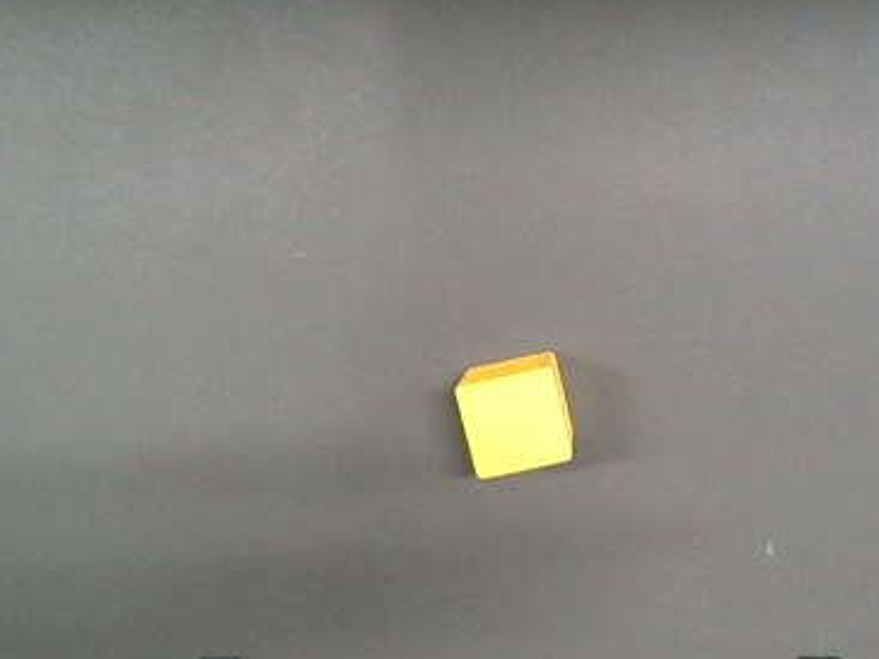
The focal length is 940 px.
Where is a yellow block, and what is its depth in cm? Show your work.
Position in the image: (513, 404)
Edge pixels: (503, 363), (527, 469)
Size in the image = √((527 - 503)² + (469 - 363)²) = 109 px
Real size ≈ 5.6 cm
Distance = focal length · real size / size in the image = 940 · 5.6 / 109 = 48.3 cm
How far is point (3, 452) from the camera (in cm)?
53.4
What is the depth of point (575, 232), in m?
0.508
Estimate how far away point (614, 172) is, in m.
0.503
